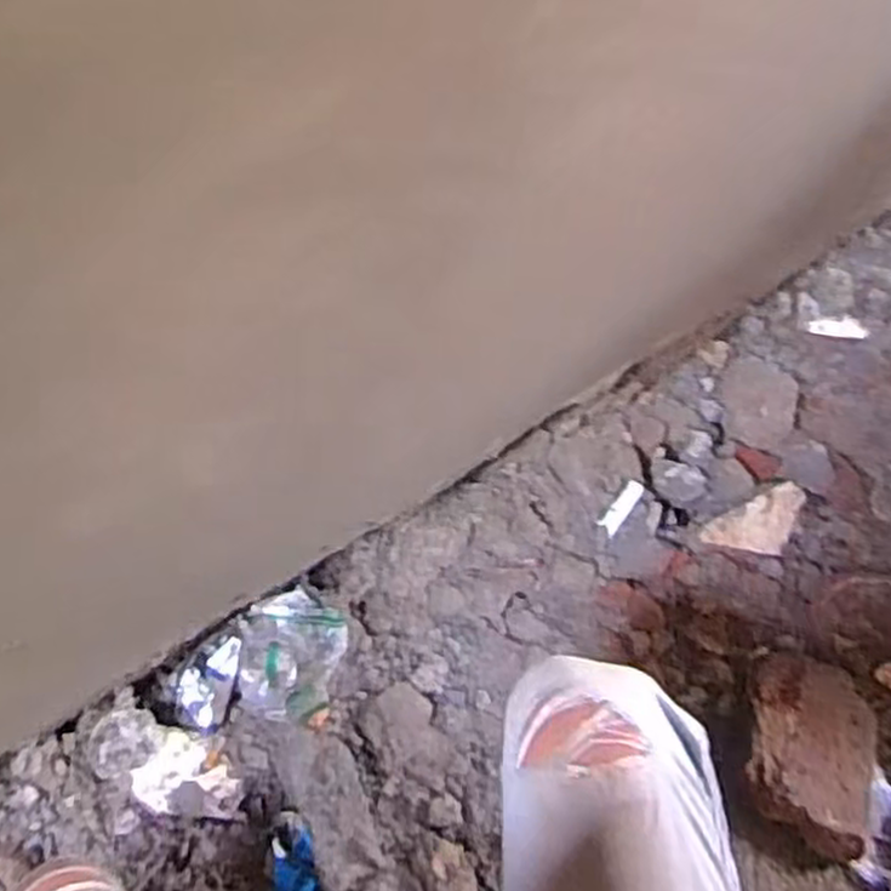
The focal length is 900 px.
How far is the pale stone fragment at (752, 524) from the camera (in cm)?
97.8
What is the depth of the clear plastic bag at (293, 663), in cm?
89.2
